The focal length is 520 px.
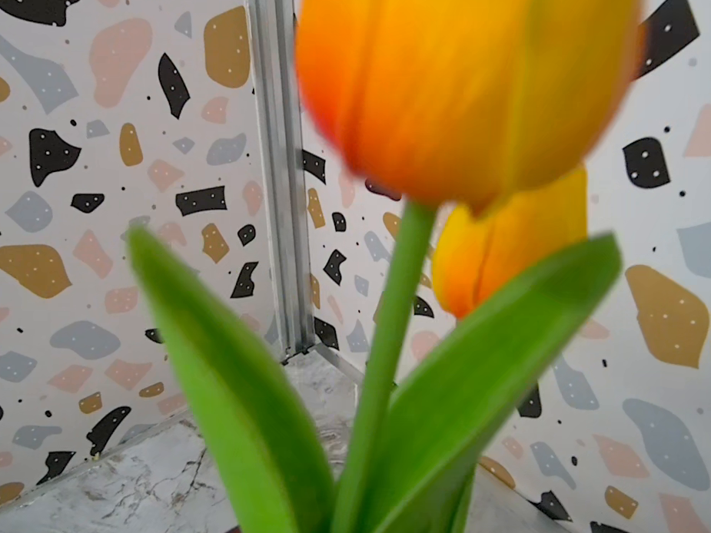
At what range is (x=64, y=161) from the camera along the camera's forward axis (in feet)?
1.389

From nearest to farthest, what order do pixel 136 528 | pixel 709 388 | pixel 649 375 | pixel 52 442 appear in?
pixel 709 388
pixel 649 375
pixel 136 528
pixel 52 442

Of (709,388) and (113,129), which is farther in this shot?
(113,129)

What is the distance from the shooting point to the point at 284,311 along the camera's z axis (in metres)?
0.612

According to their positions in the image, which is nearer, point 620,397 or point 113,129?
point 620,397

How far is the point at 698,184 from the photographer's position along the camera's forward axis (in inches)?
11.36

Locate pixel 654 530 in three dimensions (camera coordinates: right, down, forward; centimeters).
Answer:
(20.7, 17.2, 36.6)

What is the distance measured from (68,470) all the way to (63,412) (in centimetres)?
6.5

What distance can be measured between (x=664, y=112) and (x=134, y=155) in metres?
0.403

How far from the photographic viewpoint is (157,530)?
0.395 meters

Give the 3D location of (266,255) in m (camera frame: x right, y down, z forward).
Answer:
(-0.103, -0.011, 0.584)

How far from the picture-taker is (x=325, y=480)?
85 millimetres

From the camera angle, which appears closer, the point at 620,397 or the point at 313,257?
the point at 620,397

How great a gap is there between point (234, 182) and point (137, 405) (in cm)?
24.3

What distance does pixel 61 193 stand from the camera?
16.90 inches

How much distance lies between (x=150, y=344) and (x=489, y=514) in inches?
13.96

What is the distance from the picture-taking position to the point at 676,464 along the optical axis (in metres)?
0.340

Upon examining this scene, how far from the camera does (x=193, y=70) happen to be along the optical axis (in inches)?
18.48

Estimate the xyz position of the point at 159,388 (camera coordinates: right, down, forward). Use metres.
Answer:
(-0.213, 0.124, 0.545)

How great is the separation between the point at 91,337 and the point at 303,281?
0.755ft

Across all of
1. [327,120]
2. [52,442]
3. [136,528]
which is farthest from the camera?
[52,442]

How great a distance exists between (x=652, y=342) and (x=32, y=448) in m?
0.527

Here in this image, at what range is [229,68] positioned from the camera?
1.606ft
